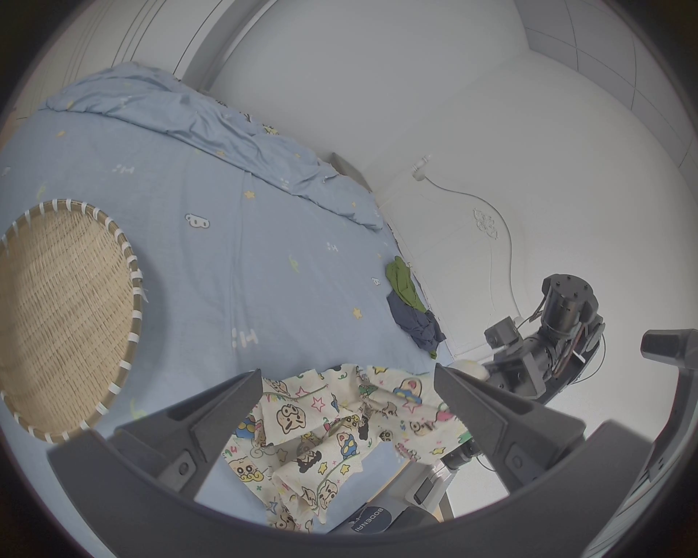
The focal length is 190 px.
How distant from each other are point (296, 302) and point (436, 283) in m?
0.975

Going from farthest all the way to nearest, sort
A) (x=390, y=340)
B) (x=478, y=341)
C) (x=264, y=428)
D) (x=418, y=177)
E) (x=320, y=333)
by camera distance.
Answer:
1. (x=418, y=177)
2. (x=478, y=341)
3. (x=390, y=340)
4. (x=320, y=333)
5. (x=264, y=428)

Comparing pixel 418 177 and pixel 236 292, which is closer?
pixel 236 292

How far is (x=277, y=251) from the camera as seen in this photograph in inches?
17.49

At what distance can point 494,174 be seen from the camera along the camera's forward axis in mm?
915

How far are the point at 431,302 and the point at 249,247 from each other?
3.503ft

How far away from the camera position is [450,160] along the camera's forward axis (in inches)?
44.22

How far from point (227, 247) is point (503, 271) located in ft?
3.987

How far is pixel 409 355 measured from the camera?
25.02 inches

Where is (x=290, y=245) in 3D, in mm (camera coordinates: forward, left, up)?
(491, 156, 90)

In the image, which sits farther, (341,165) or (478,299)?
(341,165)

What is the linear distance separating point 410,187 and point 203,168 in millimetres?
1343

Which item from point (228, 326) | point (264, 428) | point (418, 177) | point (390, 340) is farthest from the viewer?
point (418, 177)

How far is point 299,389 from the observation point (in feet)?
0.952

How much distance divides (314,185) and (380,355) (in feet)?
2.166

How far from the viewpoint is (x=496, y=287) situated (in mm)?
879

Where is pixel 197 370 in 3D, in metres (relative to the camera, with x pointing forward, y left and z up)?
(0.203, 0.209, -0.126)

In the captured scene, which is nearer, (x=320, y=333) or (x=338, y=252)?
(x=320, y=333)

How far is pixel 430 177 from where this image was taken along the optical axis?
1221 millimetres

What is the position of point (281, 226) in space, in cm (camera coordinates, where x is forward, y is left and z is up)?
(50.2, 18.7, 14.7)

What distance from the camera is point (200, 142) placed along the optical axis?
1.268 feet

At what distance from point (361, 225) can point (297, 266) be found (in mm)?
592

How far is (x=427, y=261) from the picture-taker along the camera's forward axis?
1176 millimetres
